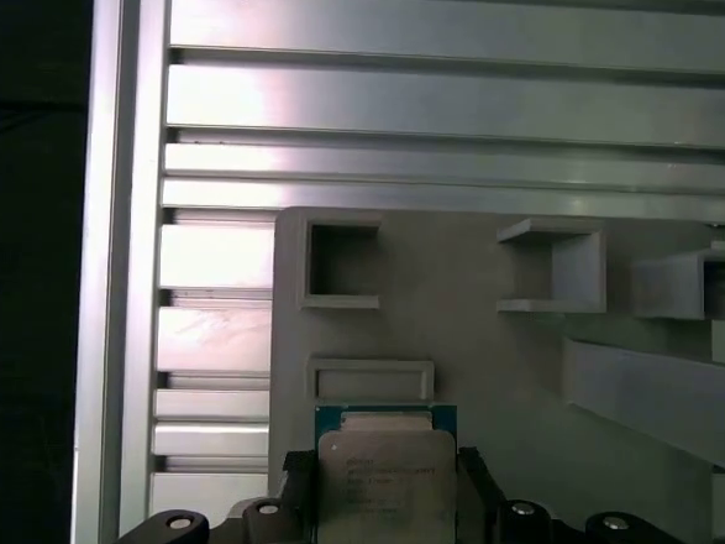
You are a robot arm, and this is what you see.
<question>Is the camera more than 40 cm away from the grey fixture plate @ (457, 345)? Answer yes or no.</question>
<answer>no</answer>
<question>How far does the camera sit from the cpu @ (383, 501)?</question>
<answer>14.7 cm</answer>
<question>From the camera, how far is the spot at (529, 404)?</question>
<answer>23.7 cm</answer>
